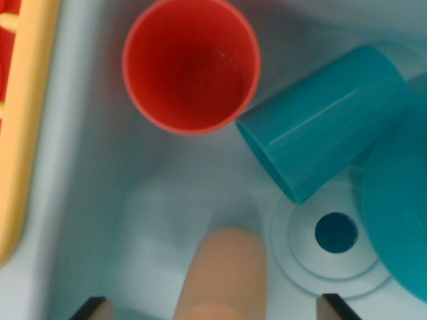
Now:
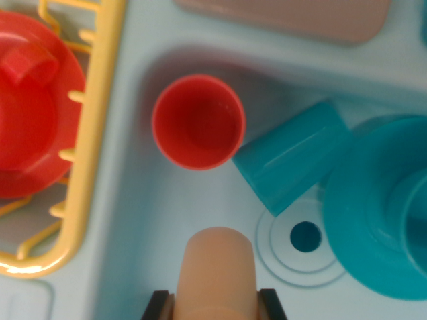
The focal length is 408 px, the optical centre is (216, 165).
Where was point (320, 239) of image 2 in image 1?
[356, 236]
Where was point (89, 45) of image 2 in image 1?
out of view
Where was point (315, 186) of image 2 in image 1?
[350, 164]
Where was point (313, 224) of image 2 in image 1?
[346, 216]
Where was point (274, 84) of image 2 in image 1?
[297, 23]
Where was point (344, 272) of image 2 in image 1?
[389, 279]
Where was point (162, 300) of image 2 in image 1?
on the gripper
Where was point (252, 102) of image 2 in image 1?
[266, 51]
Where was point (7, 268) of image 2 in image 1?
out of view
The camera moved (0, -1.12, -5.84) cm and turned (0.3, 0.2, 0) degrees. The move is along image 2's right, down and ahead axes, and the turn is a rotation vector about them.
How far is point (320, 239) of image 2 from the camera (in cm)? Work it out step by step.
In image 1: (356, 236)
Lens distortion: small
Without the rotation = (356, 236) rotated by (-0.3, -0.2, 0) degrees = (355, 238)
Parallax in x = 355 - 320 = 35 px
Pixels from centre = 355 - 216 = 139 px
Depth = (focal length * move right - pixels from centre * move ahead) / parallax = (408 * 0 - 139 * (-5.84)) / 35 = (0 - (-811.76)) / 35 = 811.76 / 35 = 23.2 cm
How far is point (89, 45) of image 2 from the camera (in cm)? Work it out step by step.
In image 1: out of view, so can't triangulate
Estimated depth ≈ 23.0 cm
